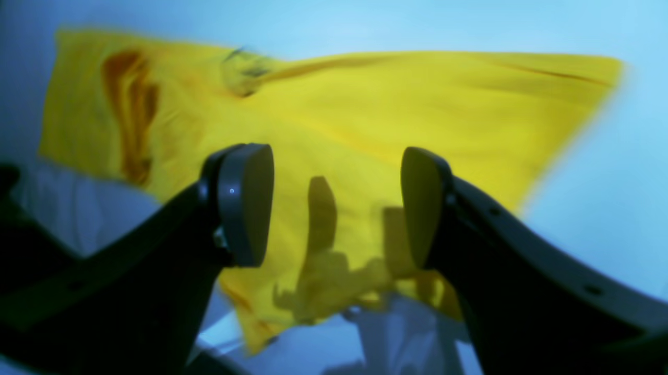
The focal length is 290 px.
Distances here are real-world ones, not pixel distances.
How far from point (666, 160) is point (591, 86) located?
51 mm

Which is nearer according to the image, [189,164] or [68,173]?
[189,164]

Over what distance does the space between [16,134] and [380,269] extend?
555mm

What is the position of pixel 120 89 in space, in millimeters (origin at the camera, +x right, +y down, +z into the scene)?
(-214, -98, 282)

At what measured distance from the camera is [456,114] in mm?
178

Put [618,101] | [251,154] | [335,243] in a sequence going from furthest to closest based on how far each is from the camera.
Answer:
1. [335,243]
2. [618,101]
3. [251,154]

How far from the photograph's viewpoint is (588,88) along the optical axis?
0.15 m

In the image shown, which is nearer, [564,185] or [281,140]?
[564,185]

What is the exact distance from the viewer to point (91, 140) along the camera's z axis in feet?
1.06

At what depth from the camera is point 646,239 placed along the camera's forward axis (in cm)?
14.4

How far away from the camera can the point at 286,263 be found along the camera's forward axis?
0.752 feet

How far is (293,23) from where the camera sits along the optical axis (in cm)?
21.7

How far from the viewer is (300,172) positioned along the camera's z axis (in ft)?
0.72

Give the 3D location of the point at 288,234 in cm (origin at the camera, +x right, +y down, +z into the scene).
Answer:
(-3.7, 3.7, 22.7)

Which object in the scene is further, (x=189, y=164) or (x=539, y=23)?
(x=189, y=164)

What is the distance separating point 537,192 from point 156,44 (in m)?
0.34

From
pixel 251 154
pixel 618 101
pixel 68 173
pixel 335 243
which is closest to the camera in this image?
pixel 251 154

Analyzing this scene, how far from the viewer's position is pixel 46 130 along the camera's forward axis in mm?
366

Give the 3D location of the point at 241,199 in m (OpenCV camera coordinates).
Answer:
(-0.026, 0.003, 0.080)

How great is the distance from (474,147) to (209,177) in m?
0.15

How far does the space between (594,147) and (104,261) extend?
211 millimetres

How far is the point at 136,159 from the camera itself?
28.3 cm

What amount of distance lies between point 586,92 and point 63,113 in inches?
20.00
